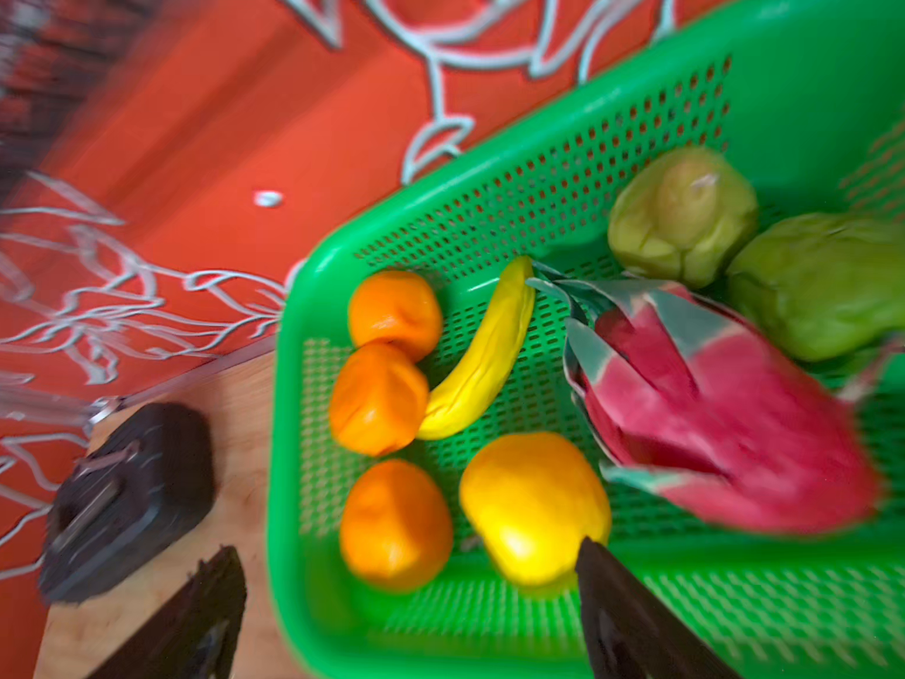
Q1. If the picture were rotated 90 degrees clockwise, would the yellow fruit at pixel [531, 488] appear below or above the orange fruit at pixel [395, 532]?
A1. Below.

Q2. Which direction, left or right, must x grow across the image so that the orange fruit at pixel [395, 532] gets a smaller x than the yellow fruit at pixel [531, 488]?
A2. Right.

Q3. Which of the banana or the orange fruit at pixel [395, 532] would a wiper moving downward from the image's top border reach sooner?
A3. The banana.

